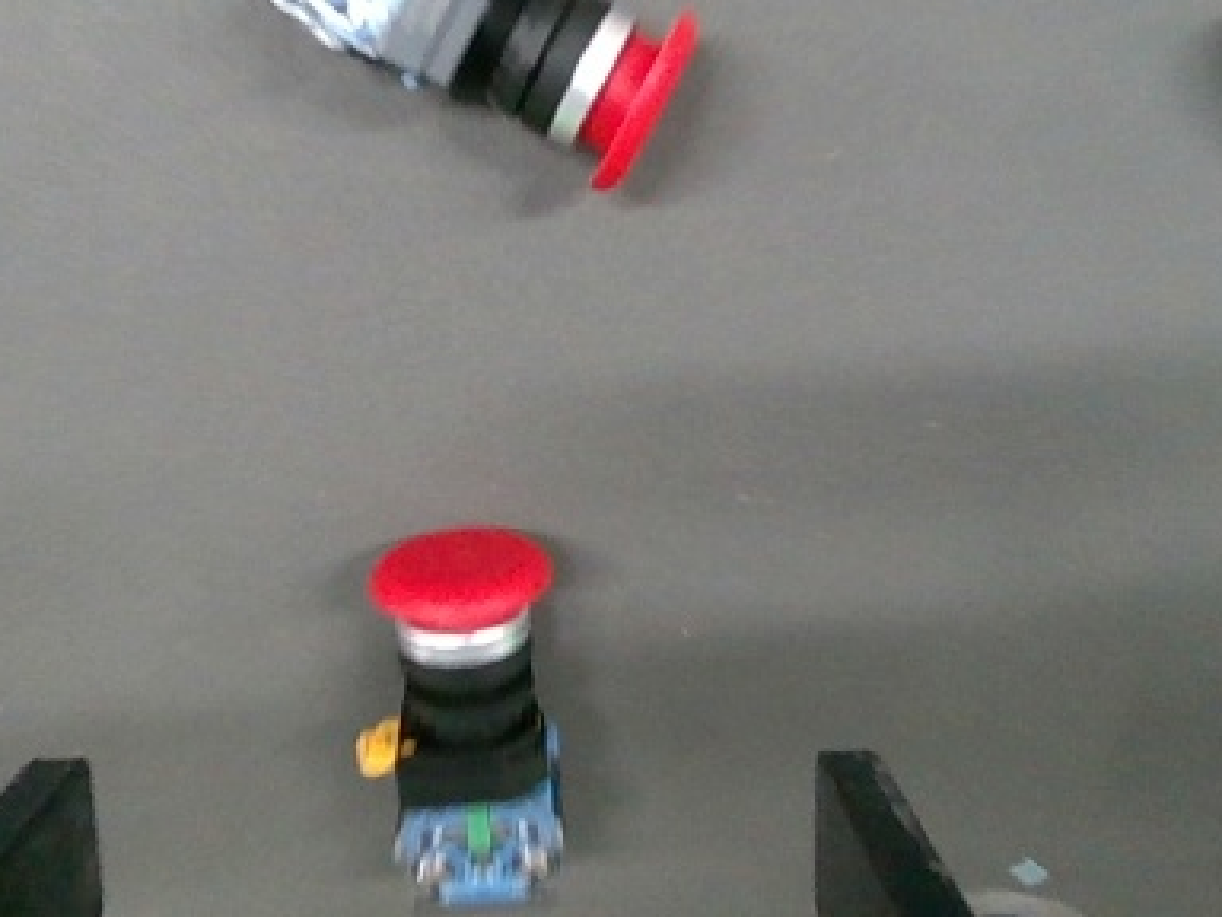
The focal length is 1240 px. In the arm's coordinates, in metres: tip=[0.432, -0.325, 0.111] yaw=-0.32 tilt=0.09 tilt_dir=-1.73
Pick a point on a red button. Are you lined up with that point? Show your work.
Red button: at (466, 692)
Where the gripper would land: (480, 601)
Offset right in the picture ≈ -0.004 m
Offset up in the picture ≈ -0.021 m
Picture right, in the arm's axes = (cos(yaw), sin(yaw)) = (cos(-0.32), sin(-0.32)) = (0.949, -0.315)
Picture up, in the arm's axes = (-sin(yaw), cos(yaw)) = (0.315, 0.949)
Move = offset right × picture right + offset up × picture up = -0.004 × (0.949, -0.315) + (-0.021) × (0.315, 0.949) = (-0.010, -0.019) m
New position = tip + move = (0.432, -0.325) + (-0.010, -0.019) = (0.422, -0.344) m
Length of the move = √((-0.010)² + (-0.019)²) = 0.021 m
Lined up (within 0.02 m)? 0.021 ≥ 0.02, so no
